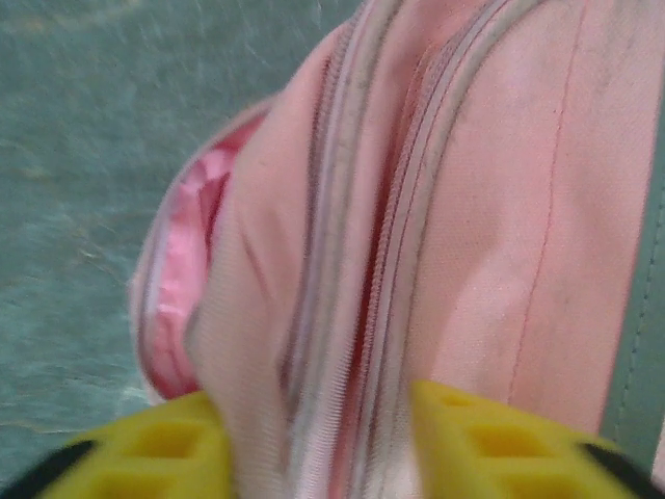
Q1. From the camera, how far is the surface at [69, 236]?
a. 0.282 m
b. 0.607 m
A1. a

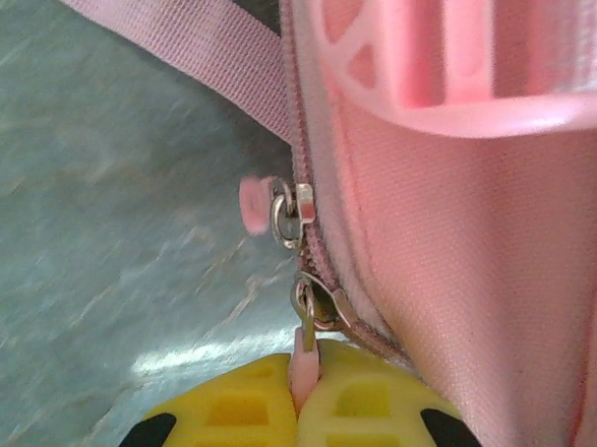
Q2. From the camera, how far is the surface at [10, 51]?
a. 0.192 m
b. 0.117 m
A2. b

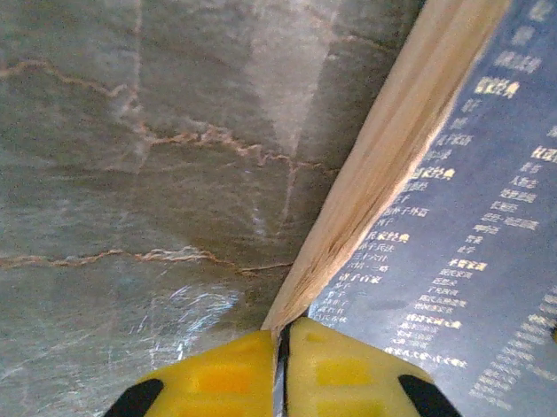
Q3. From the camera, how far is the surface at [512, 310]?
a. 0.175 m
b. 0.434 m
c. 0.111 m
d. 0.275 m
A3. c

